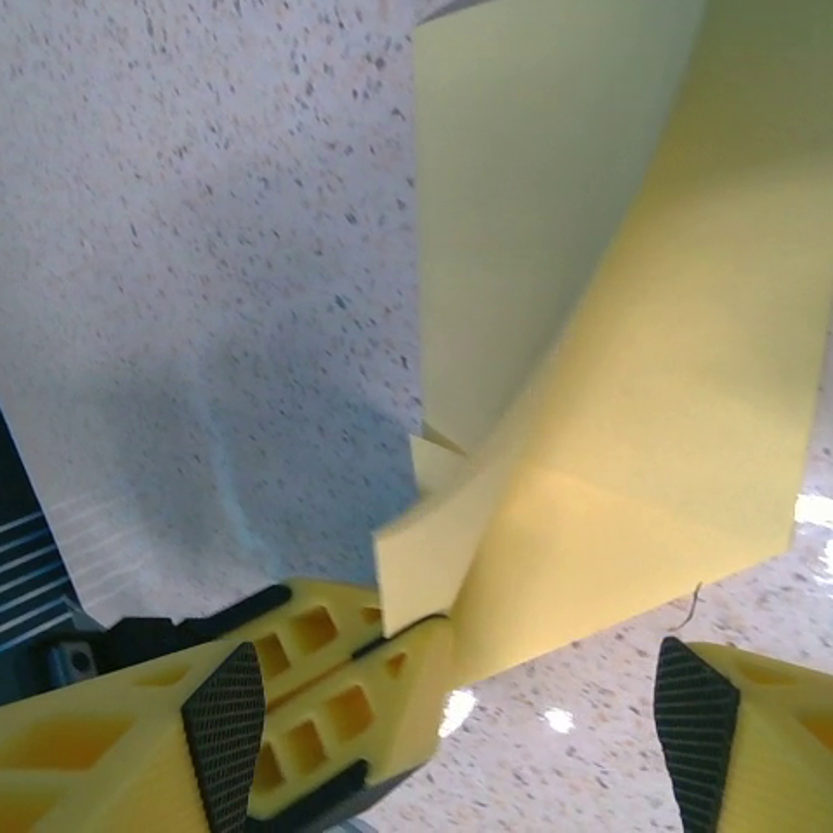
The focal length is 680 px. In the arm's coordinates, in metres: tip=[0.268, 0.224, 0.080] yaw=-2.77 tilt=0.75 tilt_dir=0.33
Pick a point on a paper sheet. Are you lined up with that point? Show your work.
Paper sheet: at (653, 485)
Where the gripper would land, going straight down: (695, 479)
Offset right in the picture: about -0.009 m
Offset up in the picture: about -0.004 m
Picture right, in the arm's axes = (cos(yaw), sin(yaw)) = (cos(-2.77), sin(-2.77)) = (-0.932, -0.363)
Picture up, in the arm's axes = (-sin(yaw), cos(yaw)) = (0.363, -0.932)
Move = offset right * picture right + offset up * picture up = -0.009 * (-0.932, -0.363) + (-0.004) * (0.363, -0.932) = (0.007, 0.007) m
Goal = tip + move = (0.268, 0.224) + (0.007, 0.007) = (0.275, 0.231) m
Length of the move = sqrt(0.007^2 + 0.007^2) = 0.010 m
Lined up (within 0.02 m)? 0.010 < 0.02, so yes
